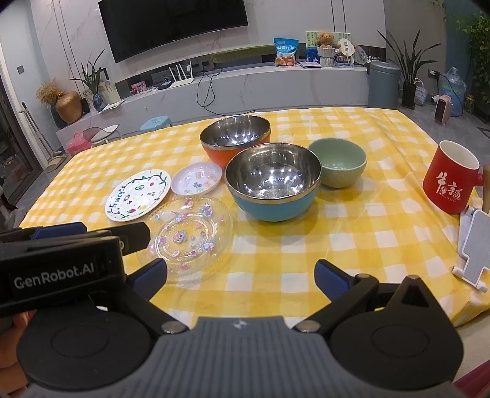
[request] A card covers exactly one half of the image, right or left. Which half must it be if the blue stool at (160,122) is hidden?
[reply] left
[request] If a hook dragged the blue stool at (160,122) horizontally until it lined up with the picture's centre, would it move right or left?
[reply] right
